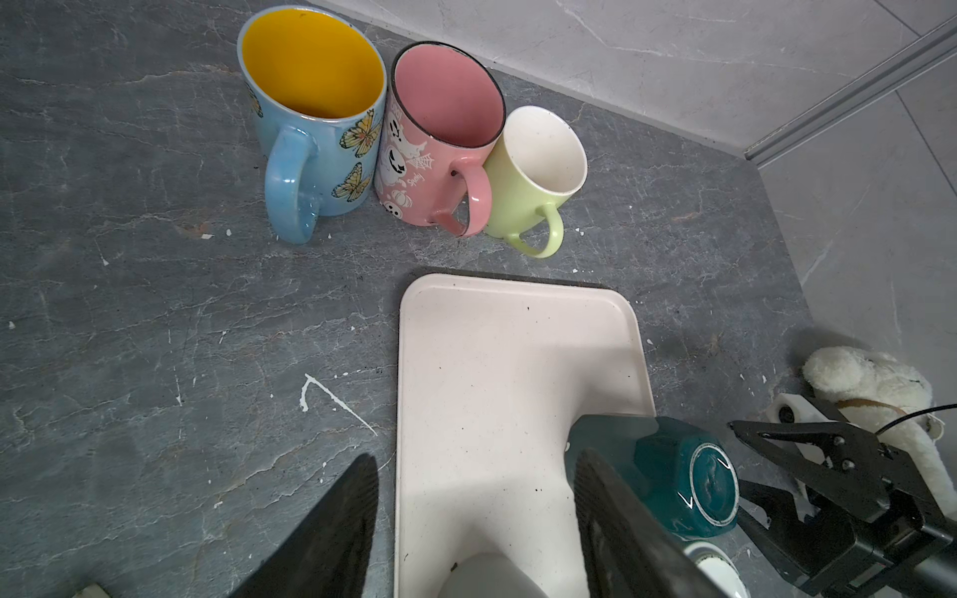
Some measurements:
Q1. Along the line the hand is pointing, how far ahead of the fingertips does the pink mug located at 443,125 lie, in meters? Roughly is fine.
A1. 0.27 m forward.

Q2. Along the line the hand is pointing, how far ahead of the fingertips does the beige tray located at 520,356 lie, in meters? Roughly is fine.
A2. 0.20 m forward.

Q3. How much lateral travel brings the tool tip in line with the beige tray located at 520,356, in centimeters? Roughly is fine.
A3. Maybe 4 cm to the right.

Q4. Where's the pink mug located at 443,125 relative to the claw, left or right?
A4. Going by the photo, left.

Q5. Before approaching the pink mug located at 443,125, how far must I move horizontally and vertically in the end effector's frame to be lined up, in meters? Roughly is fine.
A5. It's 0.03 m to the left and 0.07 m up in the gripper's frame.

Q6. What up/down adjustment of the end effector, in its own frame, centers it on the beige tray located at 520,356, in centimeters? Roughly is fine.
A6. Shift 12 cm down.

